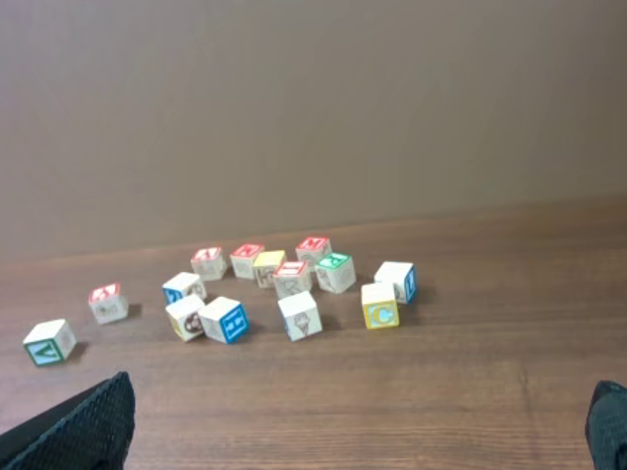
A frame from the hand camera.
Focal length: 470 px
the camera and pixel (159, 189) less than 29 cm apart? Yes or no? No
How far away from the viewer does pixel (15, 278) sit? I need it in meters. Around 0.716 m
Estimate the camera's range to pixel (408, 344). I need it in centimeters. Around 39.7 cm
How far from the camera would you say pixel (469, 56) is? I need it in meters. Around 0.520 m
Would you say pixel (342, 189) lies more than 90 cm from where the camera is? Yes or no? No
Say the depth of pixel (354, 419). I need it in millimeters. Around 337 mm
